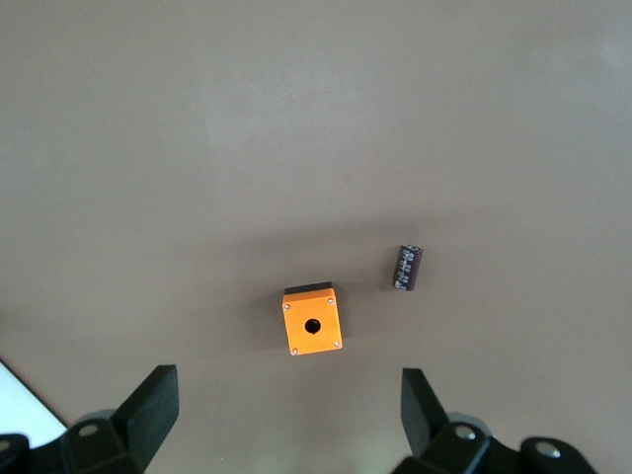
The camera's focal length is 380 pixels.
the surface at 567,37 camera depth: 52 cm
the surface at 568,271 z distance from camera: 59 cm
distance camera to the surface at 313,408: 62 cm
